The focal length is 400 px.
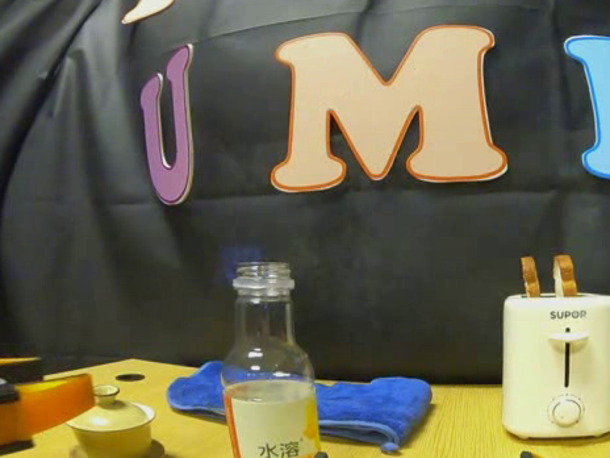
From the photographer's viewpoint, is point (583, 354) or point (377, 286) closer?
point (583, 354)

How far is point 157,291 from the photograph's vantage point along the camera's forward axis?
0.77 meters

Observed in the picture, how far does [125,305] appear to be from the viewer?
78.0 centimetres

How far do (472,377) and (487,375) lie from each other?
0.02 meters

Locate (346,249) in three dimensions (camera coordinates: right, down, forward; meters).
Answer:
(0.065, 0.036, 0.622)

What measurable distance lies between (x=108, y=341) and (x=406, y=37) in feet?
2.96

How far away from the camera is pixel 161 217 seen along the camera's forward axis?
77.4cm

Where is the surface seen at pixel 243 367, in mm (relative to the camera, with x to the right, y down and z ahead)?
(-45, 99, 246)

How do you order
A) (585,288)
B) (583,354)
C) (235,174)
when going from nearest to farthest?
1. (583,354)
2. (585,288)
3. (235,174)

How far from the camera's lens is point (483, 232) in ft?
1.78

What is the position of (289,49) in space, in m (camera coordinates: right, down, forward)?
(-0.063, -0.391, 0.680)

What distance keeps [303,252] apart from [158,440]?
0.40m

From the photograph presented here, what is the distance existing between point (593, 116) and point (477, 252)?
0.32m

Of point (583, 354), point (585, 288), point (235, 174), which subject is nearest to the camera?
point (583, 354)

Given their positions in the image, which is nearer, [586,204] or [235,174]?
[586,204]

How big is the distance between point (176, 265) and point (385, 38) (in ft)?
1.97

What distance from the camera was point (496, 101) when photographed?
54.2 cm

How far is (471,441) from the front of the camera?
332 millimetres

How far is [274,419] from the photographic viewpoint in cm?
22.9

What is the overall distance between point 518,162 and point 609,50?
1.063 ft

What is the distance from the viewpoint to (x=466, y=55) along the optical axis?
0.56m

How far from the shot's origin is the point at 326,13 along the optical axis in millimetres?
662

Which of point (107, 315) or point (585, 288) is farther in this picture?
point (107, 315)
